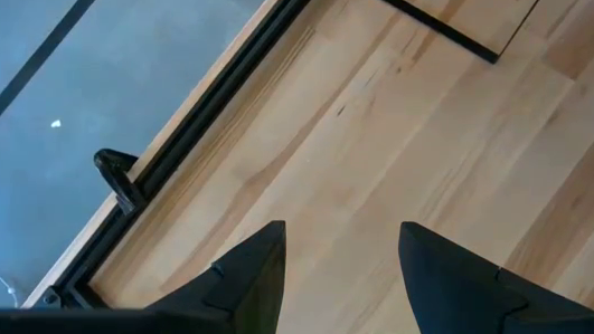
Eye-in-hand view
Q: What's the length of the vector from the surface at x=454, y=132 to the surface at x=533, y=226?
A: 11.3 centimetres
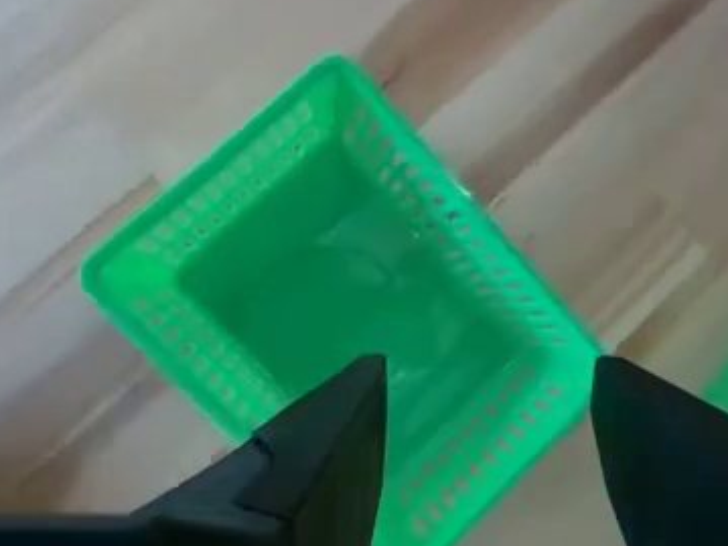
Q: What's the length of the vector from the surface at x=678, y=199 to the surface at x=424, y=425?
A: 15.7 centimetres
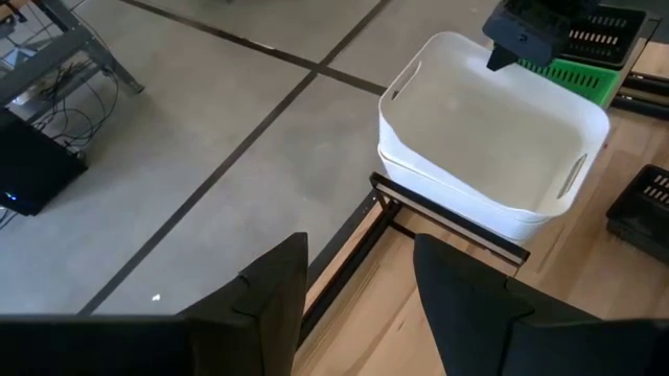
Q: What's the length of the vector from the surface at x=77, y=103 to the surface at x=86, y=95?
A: 10.0 centimetres
